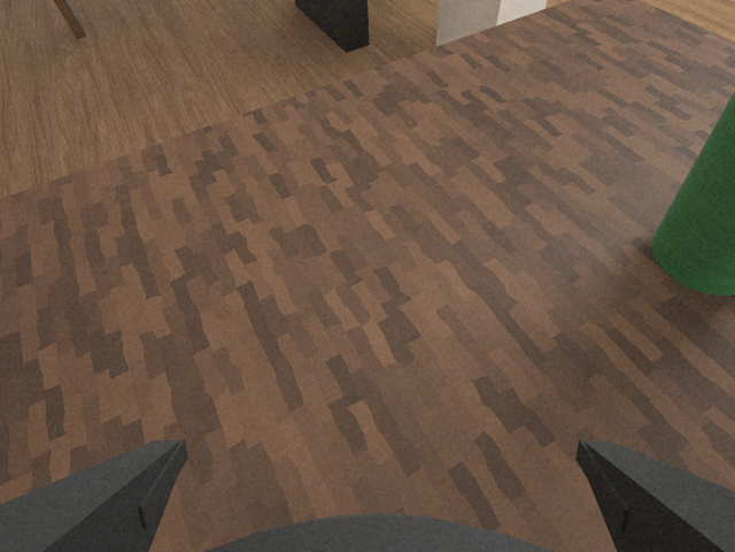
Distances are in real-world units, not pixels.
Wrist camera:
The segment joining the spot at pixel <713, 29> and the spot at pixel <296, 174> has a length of 2.299 m.
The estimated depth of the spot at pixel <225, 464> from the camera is 0.203 m.
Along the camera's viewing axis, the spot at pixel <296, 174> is 0.319 m out.
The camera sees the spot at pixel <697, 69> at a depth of 0.370 m.
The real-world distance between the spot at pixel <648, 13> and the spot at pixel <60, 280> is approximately 0.578 m.
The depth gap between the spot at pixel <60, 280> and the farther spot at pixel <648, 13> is 0.159 m.
